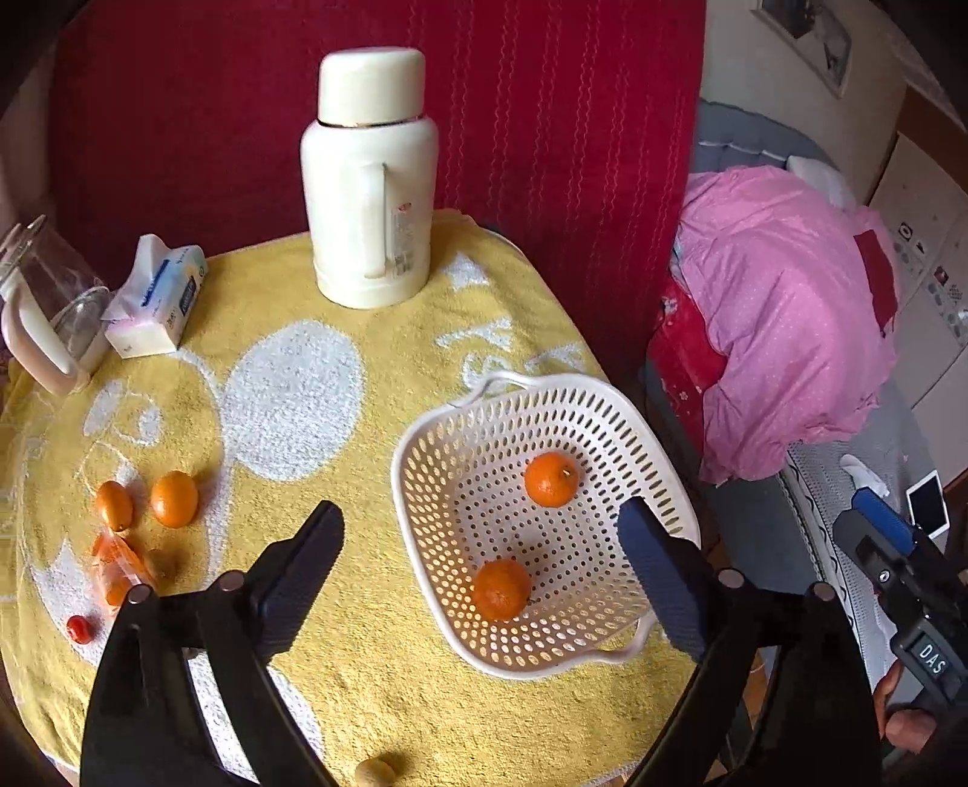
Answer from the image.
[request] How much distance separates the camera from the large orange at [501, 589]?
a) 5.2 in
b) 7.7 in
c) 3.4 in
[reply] b)
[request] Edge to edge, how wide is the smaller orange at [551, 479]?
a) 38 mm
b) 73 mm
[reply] a)
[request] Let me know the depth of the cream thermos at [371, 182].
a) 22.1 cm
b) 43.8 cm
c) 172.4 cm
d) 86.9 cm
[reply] a)
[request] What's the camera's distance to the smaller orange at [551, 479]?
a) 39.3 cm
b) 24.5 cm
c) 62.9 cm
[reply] b)
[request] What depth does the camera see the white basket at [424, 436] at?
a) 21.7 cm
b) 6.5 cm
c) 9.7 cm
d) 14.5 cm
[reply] a)
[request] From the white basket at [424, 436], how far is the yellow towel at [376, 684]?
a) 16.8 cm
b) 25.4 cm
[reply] a)
